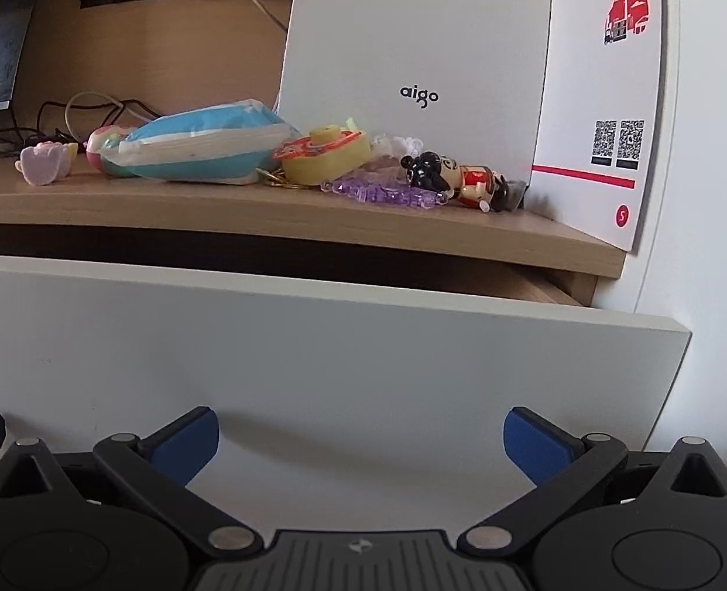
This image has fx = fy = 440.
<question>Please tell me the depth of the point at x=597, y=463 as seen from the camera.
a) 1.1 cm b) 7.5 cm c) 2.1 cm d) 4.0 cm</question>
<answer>b</answer>
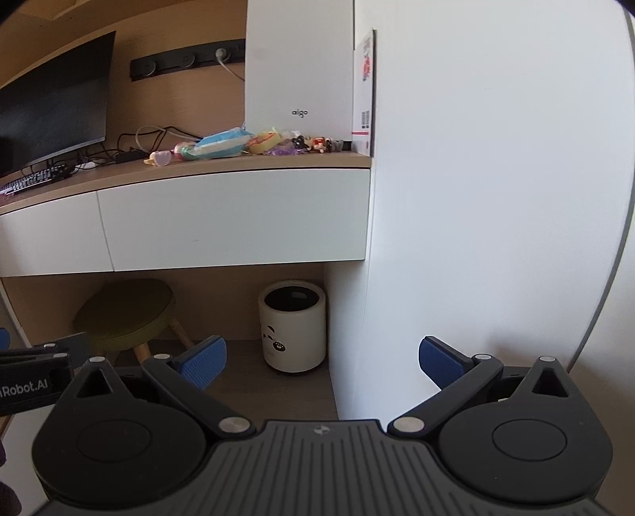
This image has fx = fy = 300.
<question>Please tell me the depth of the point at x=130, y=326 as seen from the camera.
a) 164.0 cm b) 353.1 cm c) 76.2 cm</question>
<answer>c</answer>
